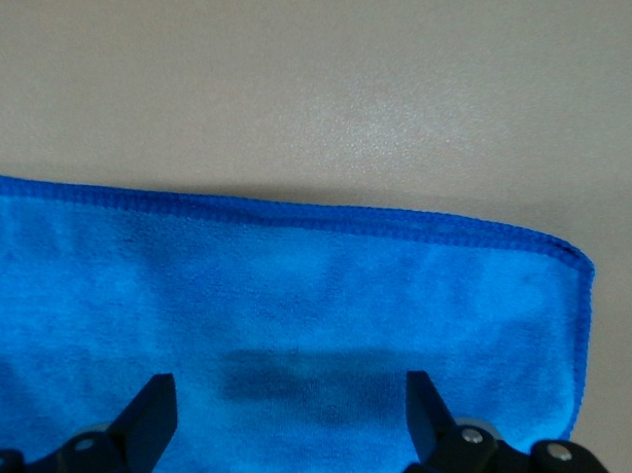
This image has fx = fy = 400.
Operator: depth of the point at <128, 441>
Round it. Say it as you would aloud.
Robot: Eleven centimetres.
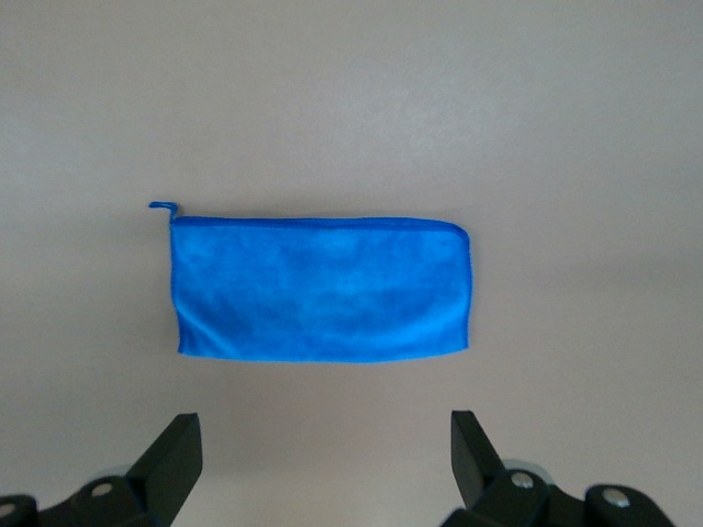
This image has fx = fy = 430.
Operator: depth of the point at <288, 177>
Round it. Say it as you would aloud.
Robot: Forty-one centimetres.
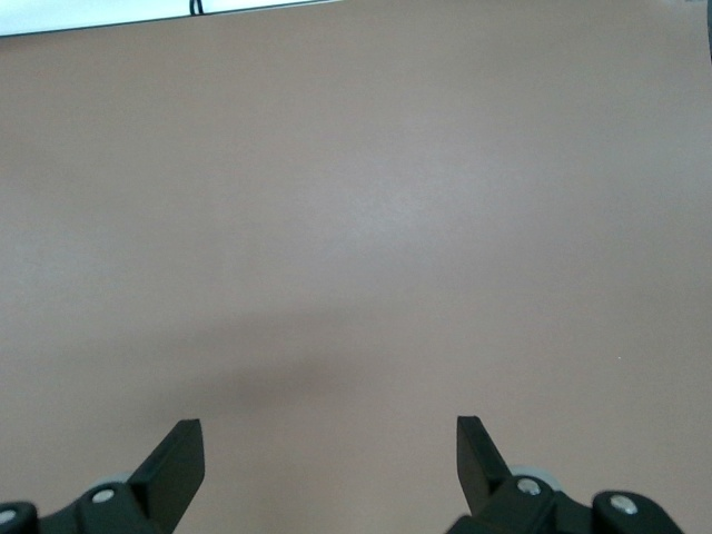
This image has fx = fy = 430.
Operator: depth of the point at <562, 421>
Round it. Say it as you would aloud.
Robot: Sixty-five centimetres.
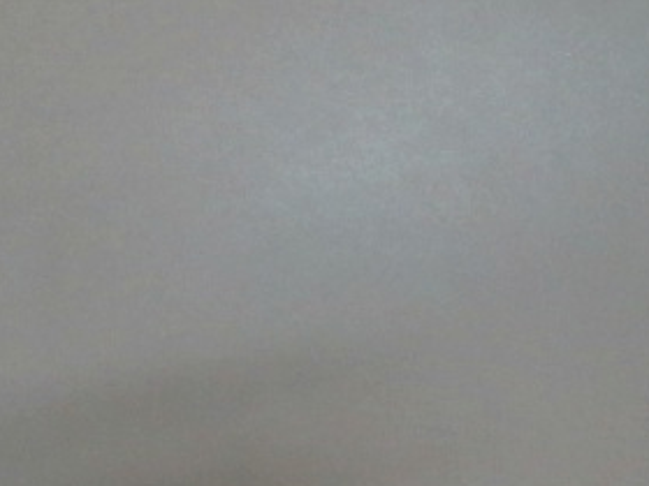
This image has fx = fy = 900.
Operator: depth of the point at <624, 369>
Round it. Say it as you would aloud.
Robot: Sixty-three centimetres.
